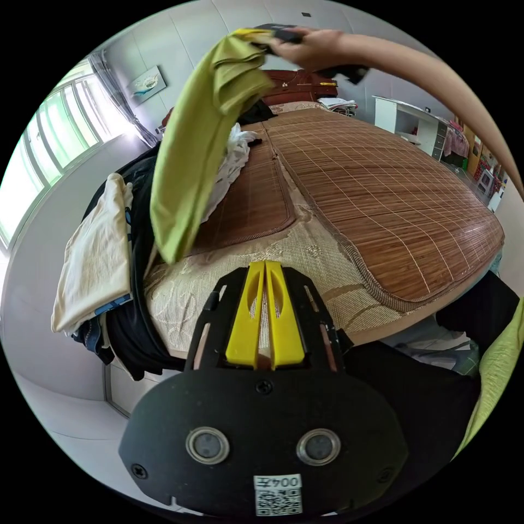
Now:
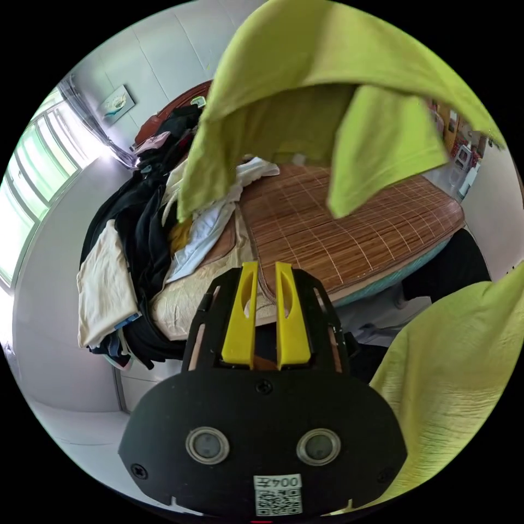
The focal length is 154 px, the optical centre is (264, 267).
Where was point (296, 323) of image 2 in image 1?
moved
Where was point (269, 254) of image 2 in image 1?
[356, 233]
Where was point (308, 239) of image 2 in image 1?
[400, 223]
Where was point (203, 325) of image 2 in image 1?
on the gripper
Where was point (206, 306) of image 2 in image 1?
on the gripper
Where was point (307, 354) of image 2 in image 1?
on the gripper
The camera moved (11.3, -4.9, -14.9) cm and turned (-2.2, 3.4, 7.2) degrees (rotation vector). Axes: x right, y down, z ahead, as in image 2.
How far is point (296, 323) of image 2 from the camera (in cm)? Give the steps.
Match in image 1: it moved, so can't triangulate
Estimated depth ≈ 7.5 cm
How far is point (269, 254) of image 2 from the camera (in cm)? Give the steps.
Match in image 1: (356, 233)
Lens distortion: too large to triangulate
Estimated depth ≈ 37.5 cm
